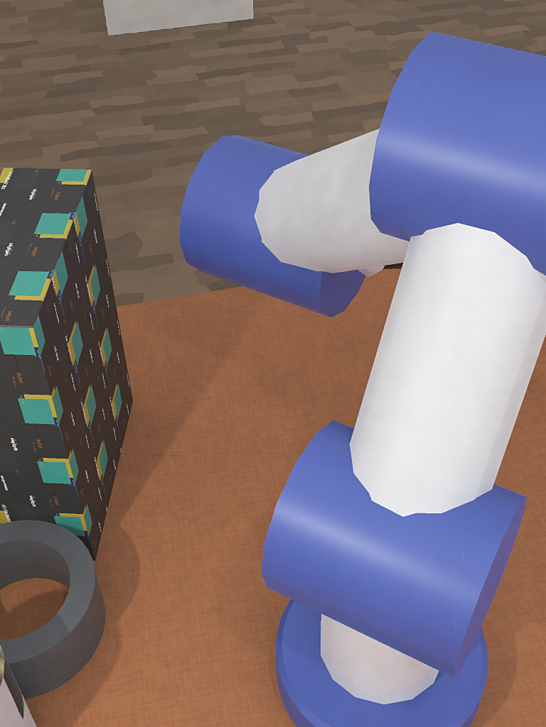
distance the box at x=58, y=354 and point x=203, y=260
14.0 cm
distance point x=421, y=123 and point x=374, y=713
35.0 cm
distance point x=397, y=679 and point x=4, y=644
24.5 cm
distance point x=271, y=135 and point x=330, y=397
195.2 cm
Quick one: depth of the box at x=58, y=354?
56.7 cm
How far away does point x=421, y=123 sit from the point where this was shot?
42.0 cm
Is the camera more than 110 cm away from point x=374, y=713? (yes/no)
No
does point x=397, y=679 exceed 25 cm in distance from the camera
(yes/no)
Yes
